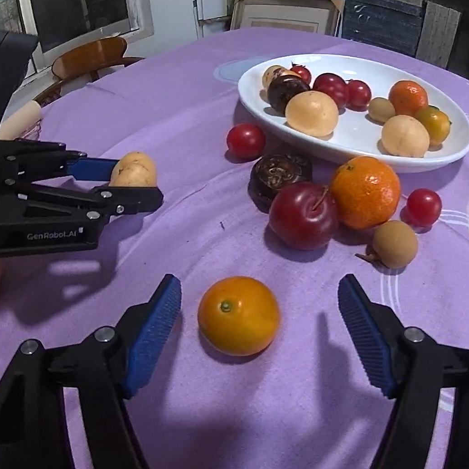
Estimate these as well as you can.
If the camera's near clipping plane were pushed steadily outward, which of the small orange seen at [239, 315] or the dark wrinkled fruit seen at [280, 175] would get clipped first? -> the small orange
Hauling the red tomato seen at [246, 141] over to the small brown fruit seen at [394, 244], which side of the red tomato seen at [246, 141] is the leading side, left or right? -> right
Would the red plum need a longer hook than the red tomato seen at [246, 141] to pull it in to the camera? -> no
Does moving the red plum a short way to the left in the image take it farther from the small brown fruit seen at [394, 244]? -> yes
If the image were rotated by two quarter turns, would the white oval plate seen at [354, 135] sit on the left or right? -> left
